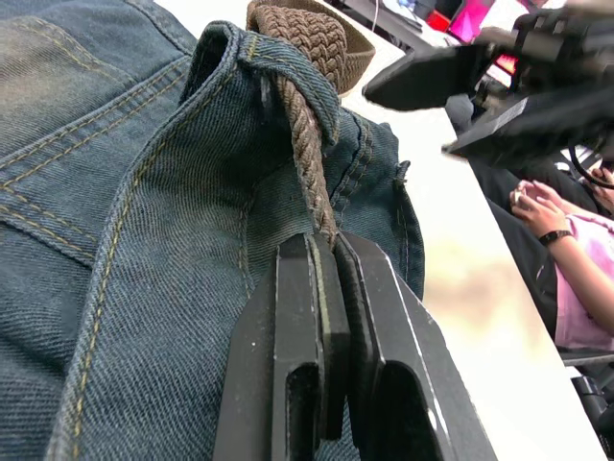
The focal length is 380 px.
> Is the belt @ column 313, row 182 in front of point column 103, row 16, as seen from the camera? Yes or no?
yes
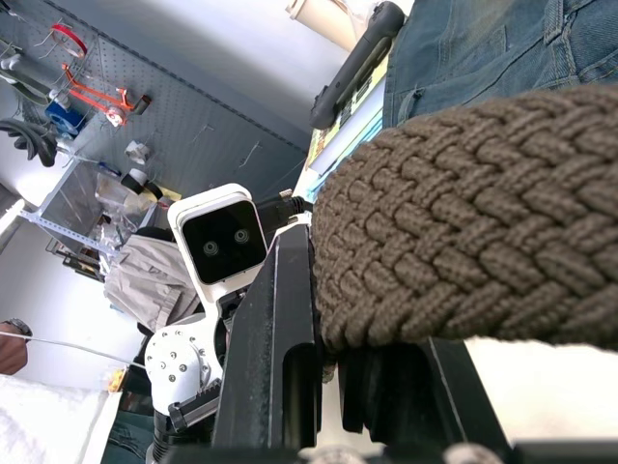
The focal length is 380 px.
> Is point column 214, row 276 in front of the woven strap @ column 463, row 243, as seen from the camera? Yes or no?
no
